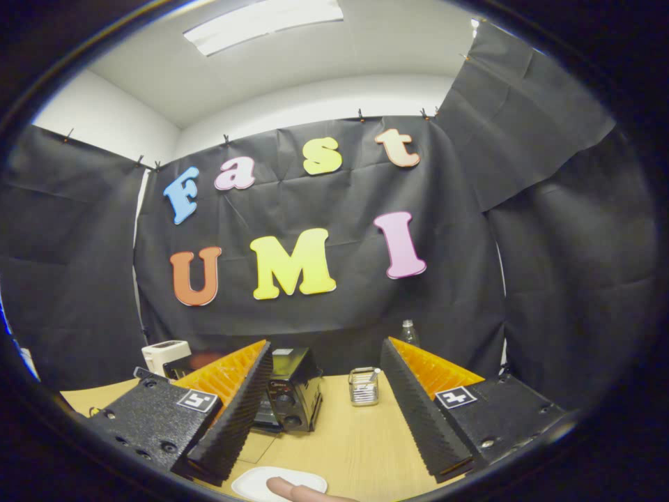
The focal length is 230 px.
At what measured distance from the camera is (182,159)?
46.85 inches

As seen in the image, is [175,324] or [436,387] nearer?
[436,387]

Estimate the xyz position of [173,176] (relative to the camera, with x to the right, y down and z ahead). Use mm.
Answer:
(-1066, -578, 1143)

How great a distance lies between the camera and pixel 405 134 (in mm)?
1127

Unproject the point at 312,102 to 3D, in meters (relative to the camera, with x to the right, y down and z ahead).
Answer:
(-0.189, -1.646, 1.736)

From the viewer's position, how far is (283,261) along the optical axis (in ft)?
3.130

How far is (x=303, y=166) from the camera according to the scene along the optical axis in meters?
1.108

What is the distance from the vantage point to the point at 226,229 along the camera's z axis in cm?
100.9

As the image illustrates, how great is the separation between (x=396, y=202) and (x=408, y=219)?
112 mm

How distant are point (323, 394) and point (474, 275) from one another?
767 millimetres

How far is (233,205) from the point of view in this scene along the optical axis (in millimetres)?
1049

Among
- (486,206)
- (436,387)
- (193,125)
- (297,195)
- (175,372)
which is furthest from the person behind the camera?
(193,125)

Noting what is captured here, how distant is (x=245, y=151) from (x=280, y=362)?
1277 millimetres

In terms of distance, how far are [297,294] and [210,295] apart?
1.374 feet

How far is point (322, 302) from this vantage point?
0.890m

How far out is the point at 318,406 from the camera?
1.444 feet

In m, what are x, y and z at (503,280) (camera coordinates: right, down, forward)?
(0.727, 0.137, 0.754)

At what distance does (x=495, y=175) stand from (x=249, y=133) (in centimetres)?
145.4

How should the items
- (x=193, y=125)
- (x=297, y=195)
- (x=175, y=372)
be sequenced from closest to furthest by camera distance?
(x=175, y=372)
(x=297, y=195)
(x=193, y=125)

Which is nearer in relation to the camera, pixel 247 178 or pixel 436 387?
pixel 436 387

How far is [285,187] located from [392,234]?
23.04 inches

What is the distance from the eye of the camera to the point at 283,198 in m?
1.052

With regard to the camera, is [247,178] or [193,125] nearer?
[247,178]
